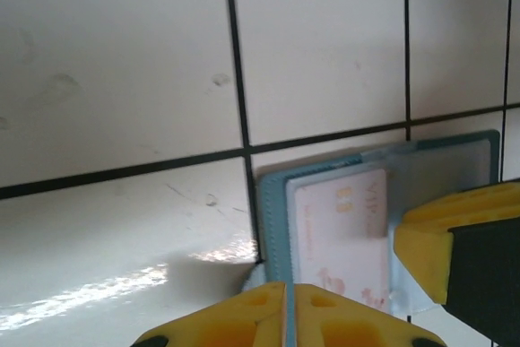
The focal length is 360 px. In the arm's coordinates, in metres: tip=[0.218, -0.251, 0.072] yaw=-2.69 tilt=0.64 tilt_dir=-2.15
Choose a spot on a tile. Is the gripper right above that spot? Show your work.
Tile: at (324, 34)
Going straight down, the gripper lands at: (206, 234)
Error right in the picture ≈ 0.057 m
Error up in the picture ≈ 0.086 m
Picture right, in the arm's axes = (cos(yaw), sin(yaw)) = (cos(-2.69), sin(-2.69)) = (-0.900, -0.436)
Picture up, in the arm's axes = (-sin(yaw), cos(yaw)) = (0.436, -0.900)
Move = error right × picture right + error up × picture up = 0.057 × (-0.900, -0.436) + 0.086 × (0.436, -0.900) = (-0.014, -0.102) m
New position = tip + move = (0.218, -0.251) + (-0.014, -0.102) = (0.204, -0.353) m
Length of the move = √((-0.014)² + (-0.102)²) = 0.103 m
Lined up (within 0.02 m)? 0.103 ≥ 0.02, so no
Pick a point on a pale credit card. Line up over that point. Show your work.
Pale credit card: at (339, 240)
Going straight down, the gripper lands at: (206, 234)
Error right in the picture ≈ 0.064 m
Error up in the picture ≈ -0.012 m
Picture right, in the arm's axes = (cos(yaw), sin(yaw)) = (cos(-2.69), sin(-2.69)) = (-0.900, -0.436)
Picture up, in the arm's axes = (-sin(yaw), cos(yaw)) = (0.436, -0.900)
Move = error right × picture right + error up × picture up = 0.064 × (-0.900, -0.436) + (-0.012) × (0.436, -0.900) = (-0.063, -0.017) m
New position = tip + move = (0.218, -0.251) + (-0.063, -0.017) = (0.155, -0.268) m
Length of the move = √((-0.063)² + (-0.017)²) = 0.065 m
Already lined up (within 0.02 m)? 0.065 ≥ 0.02, so no
